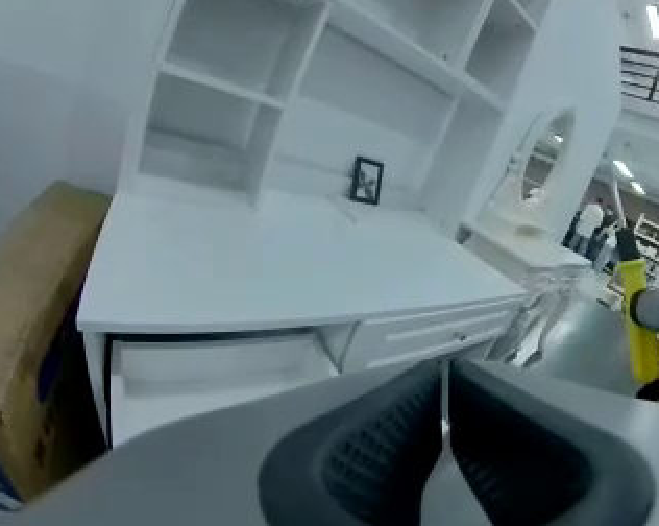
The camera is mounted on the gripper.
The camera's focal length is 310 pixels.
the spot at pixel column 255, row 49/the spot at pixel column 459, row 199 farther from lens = The spot at pixel column 459, row 199.
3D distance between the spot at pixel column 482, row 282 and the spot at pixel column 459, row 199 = 40.9 cm.
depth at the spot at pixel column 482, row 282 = 79.9 cm.
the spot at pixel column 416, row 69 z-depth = 88.8 cm.
